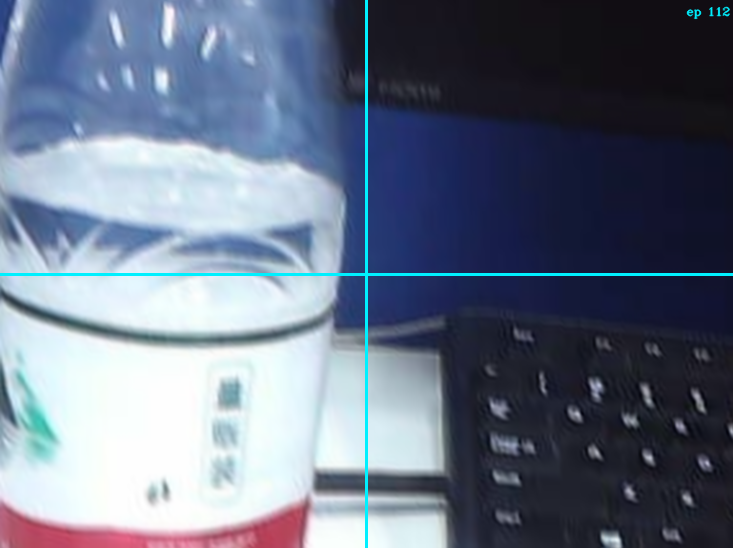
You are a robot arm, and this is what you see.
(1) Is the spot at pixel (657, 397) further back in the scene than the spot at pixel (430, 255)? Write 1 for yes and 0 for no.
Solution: 0
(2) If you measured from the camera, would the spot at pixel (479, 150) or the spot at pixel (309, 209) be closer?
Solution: It looks like the spot at pixel (309, 209) is nearer.
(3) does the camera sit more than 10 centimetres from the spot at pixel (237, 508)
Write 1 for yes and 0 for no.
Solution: 1
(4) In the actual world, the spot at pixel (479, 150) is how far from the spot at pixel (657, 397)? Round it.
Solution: About 18 centimetres, straight-line.
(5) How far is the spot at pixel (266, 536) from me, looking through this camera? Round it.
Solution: Depth: 21 centimetres.
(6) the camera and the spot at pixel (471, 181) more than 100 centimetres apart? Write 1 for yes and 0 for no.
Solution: 0
